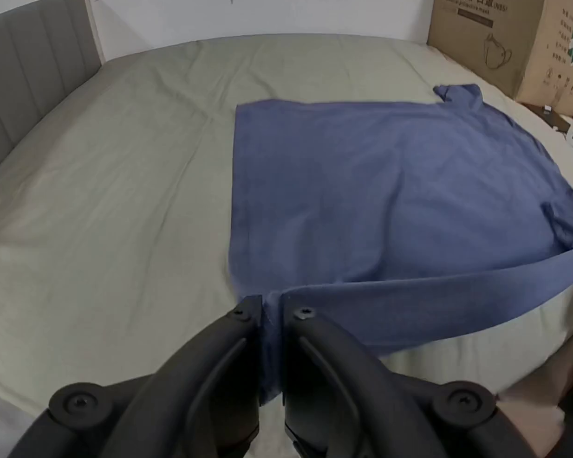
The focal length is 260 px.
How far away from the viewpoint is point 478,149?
38.4 centimetres

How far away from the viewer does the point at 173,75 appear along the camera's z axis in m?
0.576

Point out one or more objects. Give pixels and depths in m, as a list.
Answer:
- shirt [379, 194]: 0.314 m

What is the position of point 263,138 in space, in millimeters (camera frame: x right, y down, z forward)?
(-33, -137, 380)

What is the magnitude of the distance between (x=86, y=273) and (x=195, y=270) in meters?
0.133

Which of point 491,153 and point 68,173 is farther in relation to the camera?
point 491,153

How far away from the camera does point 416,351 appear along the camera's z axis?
0.677 feet

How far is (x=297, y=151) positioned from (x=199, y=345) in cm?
32.5

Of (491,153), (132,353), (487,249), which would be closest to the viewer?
(132,353)

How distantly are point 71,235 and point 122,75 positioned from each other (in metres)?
0.648

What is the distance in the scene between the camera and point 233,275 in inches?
9.83

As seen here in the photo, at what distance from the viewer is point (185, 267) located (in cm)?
25.3

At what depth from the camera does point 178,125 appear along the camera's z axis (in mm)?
412

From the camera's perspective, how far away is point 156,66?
2.129 ft

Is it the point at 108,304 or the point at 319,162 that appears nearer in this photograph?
the point at 108,304

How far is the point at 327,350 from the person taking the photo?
73mm

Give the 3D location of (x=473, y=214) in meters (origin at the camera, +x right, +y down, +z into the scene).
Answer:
(0.245, -0.010, 0.292)

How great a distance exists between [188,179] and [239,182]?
7.1cm
